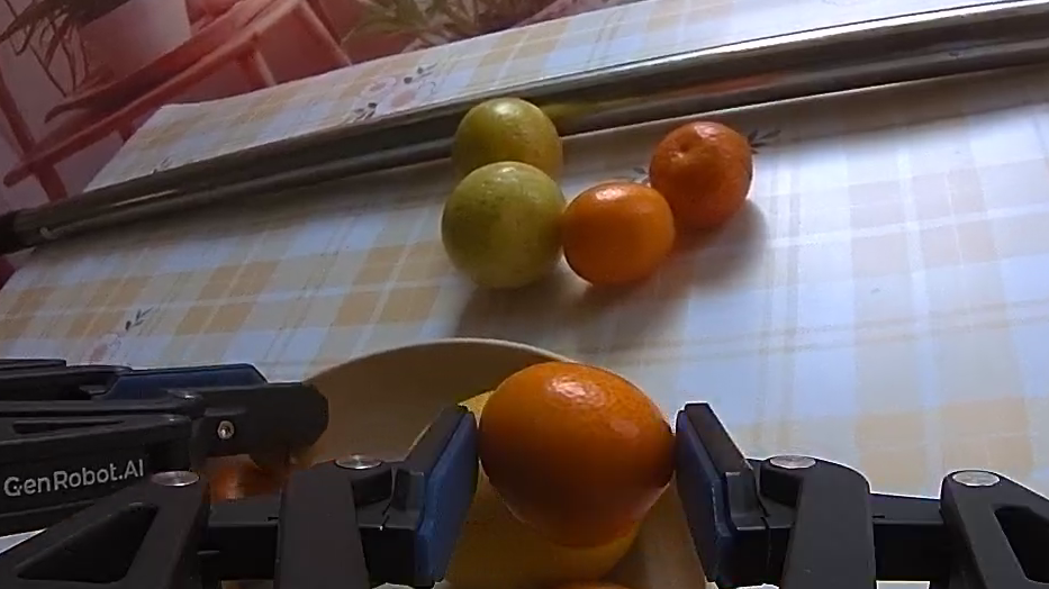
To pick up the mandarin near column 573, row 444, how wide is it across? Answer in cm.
Somewhere near 3.1 cm.
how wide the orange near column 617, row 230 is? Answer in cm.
4.0 cm or so.
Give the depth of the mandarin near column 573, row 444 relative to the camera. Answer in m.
Its depth is about 0.127 m.
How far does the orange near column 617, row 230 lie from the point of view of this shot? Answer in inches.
It's about 11.4 in away.
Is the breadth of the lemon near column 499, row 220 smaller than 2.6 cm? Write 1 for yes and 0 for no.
0
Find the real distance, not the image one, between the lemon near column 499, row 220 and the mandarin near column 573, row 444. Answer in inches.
approx 7.0 in
